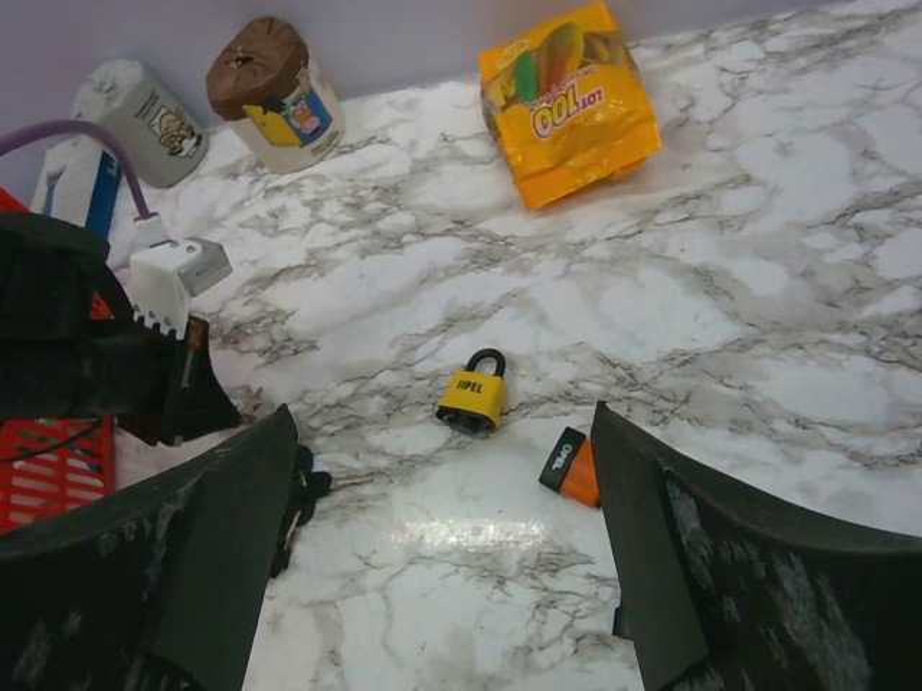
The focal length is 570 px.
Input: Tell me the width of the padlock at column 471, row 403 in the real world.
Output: 46 millimetres
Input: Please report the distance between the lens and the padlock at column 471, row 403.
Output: 431 millimetres
